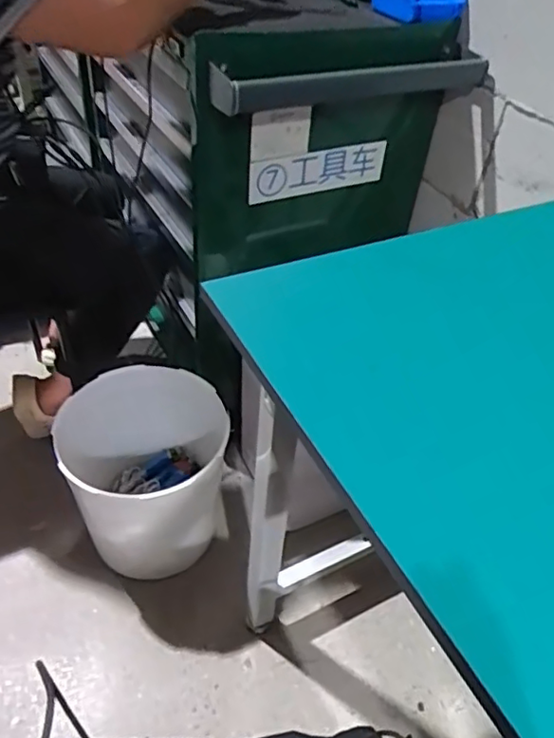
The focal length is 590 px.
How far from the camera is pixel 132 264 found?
47.31 inches

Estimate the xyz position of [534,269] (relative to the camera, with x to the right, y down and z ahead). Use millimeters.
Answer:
(320, -123, 735)

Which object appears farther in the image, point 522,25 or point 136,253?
point 136,253

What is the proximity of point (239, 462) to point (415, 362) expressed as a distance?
0.67 meters

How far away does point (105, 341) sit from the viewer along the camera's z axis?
1355 millimetres

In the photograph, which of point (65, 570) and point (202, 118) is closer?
point (202, 118)

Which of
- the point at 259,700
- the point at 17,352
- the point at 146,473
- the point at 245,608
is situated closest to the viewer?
the point at 259,700

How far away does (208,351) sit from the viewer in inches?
64.81

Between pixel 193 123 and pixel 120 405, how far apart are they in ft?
1.70

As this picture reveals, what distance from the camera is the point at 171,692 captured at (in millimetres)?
1013

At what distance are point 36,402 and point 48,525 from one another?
26.0 cm

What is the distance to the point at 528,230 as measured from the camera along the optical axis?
0.73 metres

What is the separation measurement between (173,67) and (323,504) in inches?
32.43

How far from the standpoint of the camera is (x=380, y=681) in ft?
3.43

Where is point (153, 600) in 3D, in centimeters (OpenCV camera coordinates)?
(-23.5, 44.1, 112.3)

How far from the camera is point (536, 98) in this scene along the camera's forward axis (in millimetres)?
878

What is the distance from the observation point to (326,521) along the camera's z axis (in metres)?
1.26

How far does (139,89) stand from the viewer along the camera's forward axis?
1102 millimetres

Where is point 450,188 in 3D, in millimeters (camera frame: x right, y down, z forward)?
(320, -334, 1091)

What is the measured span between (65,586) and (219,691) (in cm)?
35.5

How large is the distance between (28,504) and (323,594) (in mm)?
633

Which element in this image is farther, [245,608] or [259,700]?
[245,608]

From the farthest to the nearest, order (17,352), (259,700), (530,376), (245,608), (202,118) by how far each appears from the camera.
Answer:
(17,352), (245,608), (259,700), (202,118), (530,376)
